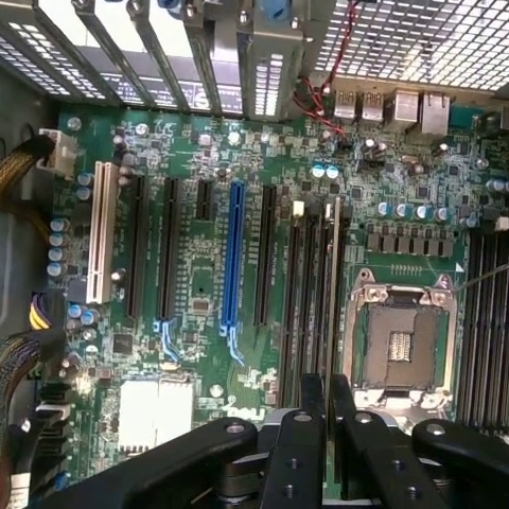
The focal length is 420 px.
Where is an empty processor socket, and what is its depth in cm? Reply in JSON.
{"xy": [404, 338], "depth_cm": 28.2}
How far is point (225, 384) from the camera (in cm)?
27.3
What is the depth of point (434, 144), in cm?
28.2
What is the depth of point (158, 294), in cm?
26.1
